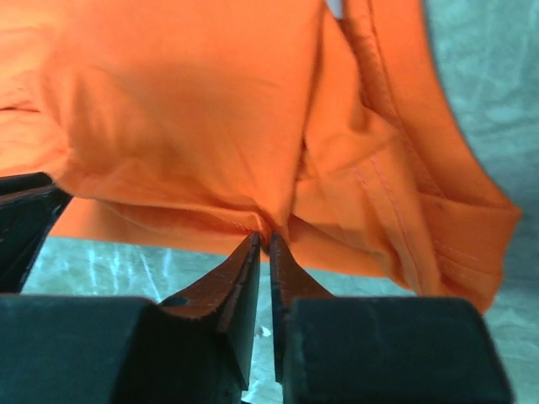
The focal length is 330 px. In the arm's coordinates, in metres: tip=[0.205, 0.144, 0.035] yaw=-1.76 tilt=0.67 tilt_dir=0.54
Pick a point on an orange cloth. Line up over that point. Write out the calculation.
Orange cloth: pixel (200, 124)
Where the gripper would land: (264, 241)
Offset right in the image ≈ -0.040 m
Offset up in the image ≈ 0.048 m
Image right, in the arm's axes = (cos(yaw), sin(yaw)) = (cos(-1.76), sin(-1.76)) = (-0.188, -0.982)
Image up, in the arm's axes = (-sin(yaw), cos(yaw)) = (0.982, -0.188)
Move = offset right × image right + offset up × image up = -0.040 × (-0.188, -0.982) + 0.048 × (0.982, -0.188) = (0.055, 0.030) m
Target = tip + move = (0.205, 0.144) + (0.055, 0.030) = (0.260, 0.174) m
Length of the move = √(0.055² + 0.030²) = 0.063 m
Already lined up (within 0.02 m)? 0.063 ≥ 0.02, so no
